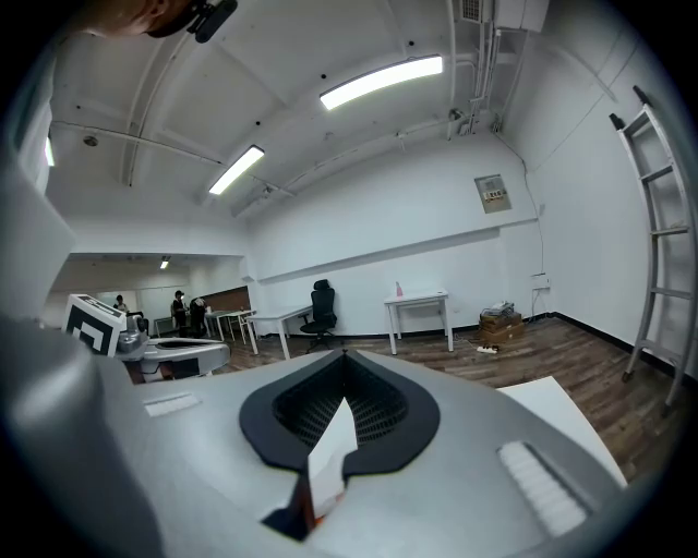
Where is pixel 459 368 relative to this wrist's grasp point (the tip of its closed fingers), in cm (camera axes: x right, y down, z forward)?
(103.6, 85.0, 113.2)

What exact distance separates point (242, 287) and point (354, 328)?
2887 mm

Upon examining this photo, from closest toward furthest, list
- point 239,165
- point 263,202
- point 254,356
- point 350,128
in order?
point 239,165, point 350,128, point 254,356, point 263,202

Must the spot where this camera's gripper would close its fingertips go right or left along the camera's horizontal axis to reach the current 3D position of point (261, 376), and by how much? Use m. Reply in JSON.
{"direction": "left", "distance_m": 0.032}

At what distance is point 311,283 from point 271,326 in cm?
153.0

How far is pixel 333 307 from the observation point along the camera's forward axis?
2.736 metres

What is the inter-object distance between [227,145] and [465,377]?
151.33 inches

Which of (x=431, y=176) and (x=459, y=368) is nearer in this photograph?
(x=459, y=368)

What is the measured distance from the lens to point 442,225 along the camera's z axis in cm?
193.8

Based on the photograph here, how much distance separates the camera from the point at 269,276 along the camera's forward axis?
10.668ft

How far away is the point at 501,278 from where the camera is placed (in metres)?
1.699

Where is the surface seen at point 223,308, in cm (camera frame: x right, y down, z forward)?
(-367.4, 104.9, 399.8)

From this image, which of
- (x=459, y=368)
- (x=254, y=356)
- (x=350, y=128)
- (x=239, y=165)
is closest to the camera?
(x=459, y=368)

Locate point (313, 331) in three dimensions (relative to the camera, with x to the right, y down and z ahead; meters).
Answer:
(-0.543, 0.882, 2.335)

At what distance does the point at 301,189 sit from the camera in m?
2.789

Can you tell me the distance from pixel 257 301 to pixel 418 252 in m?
3.437

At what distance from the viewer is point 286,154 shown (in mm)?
2020

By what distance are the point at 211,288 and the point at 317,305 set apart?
13.418ft

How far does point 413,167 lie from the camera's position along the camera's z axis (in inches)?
79.02

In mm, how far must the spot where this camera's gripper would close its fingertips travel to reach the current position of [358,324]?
2604

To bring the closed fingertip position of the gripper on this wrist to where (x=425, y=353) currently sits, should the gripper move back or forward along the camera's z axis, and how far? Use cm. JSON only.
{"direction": "forward", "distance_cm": 159.3}

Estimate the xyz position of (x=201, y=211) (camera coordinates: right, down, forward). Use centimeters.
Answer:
(-287.4, -117.9, 241.2)

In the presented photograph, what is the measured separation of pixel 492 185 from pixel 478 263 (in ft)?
3.493

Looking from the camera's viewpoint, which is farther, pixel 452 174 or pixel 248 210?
pixel 248 210

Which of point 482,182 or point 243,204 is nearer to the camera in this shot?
point 482,182

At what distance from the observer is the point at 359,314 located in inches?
101.19

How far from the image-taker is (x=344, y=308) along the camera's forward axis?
8.761 feet
